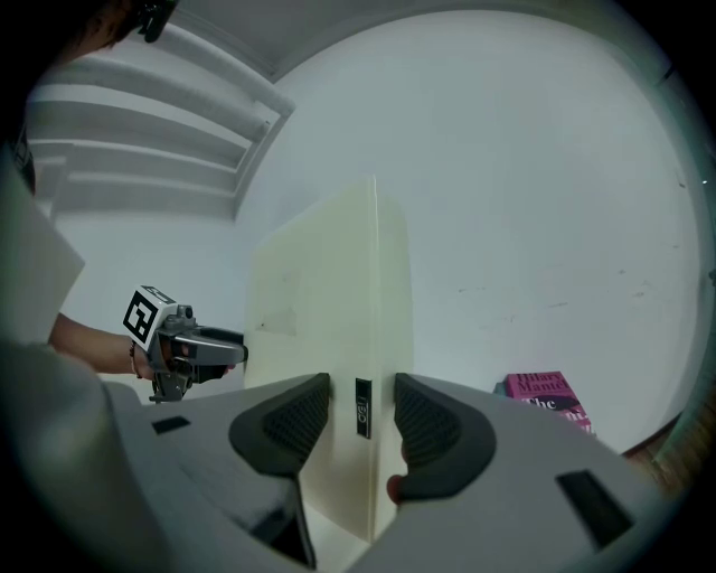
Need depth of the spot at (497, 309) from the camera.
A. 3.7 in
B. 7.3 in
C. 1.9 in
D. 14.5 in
D. 14.5 in
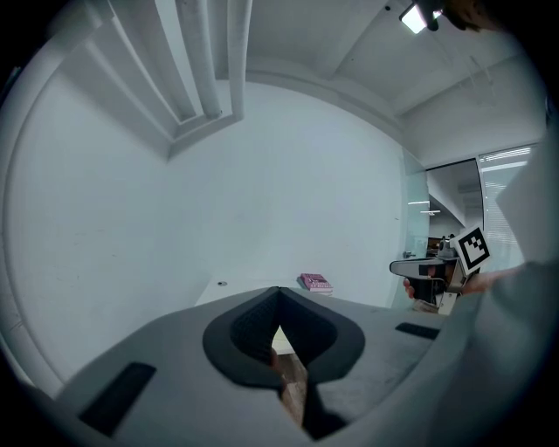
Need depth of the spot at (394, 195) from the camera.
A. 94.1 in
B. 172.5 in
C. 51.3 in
C. 51.3 in
